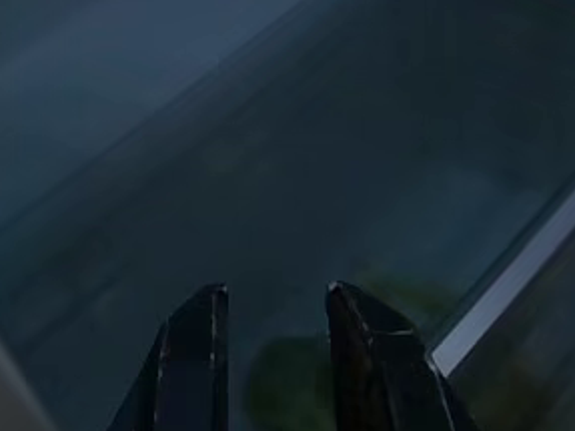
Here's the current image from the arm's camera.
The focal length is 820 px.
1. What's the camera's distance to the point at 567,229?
40.6 cm or so.
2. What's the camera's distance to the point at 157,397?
8.4 cm or so.
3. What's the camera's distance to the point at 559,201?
42.3 cm or so.
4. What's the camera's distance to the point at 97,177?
48.5 cm or so.
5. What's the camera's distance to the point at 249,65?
55.4 cm or so.
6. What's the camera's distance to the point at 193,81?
52.1 cm or so.
